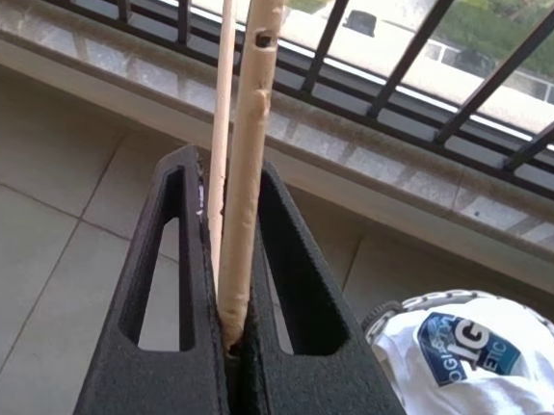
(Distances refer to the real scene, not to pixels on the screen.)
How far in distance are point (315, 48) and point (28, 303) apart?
82.2cm

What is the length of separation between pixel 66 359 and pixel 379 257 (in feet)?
2.420

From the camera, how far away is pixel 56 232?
1398 millimetres

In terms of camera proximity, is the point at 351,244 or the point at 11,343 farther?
the point at 351,244

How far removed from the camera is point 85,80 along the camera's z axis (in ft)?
4.408

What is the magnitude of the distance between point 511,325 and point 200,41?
28.86 inches

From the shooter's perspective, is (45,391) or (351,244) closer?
(45,391)

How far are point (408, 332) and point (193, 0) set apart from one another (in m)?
0.694

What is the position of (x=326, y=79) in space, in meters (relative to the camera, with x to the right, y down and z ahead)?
(0.088, -0.247, 1.237)

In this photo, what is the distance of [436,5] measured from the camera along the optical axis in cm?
93.7

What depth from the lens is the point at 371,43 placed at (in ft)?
3.628

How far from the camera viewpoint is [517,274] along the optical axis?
4.766 ft

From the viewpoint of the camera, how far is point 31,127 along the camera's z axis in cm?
146.0

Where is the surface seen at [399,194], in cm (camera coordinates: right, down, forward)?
(22.5, -2.7, 126.9)

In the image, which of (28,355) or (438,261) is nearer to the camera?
(28,355)

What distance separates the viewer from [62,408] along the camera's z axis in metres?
1.289

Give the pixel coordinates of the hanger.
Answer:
(257, 77)

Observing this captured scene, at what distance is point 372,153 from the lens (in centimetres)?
127.2
